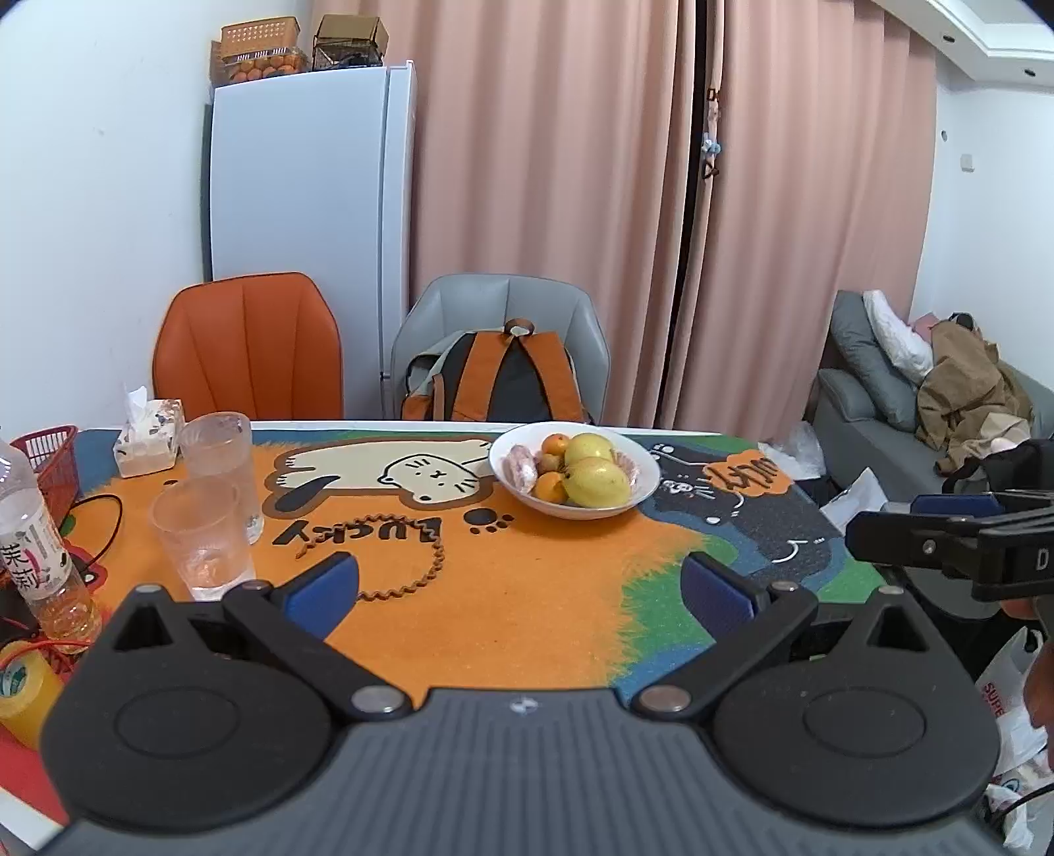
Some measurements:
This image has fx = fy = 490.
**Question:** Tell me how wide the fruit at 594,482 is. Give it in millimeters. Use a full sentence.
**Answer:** The true width of the fruit at 594,482 is 73 mm.

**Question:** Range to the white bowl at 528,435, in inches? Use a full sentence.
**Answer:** The z-distance from the camera to the white bowl at 528,435 is 26.0 in.

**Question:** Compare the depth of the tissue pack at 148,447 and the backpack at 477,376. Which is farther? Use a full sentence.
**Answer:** Checking the tissue pack at 148,447 against the backpack at 477,376, the farther from the camera turns out to be the backpack.

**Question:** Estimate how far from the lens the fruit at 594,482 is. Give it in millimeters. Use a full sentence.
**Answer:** In this image, the depth of the fruit at 594,482 is roughly 513 mm.

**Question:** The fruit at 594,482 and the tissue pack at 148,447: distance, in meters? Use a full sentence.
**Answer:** The segment joining the fruit at 594,482 and the tissue pack at 148,447 has a length of 0.585 m.

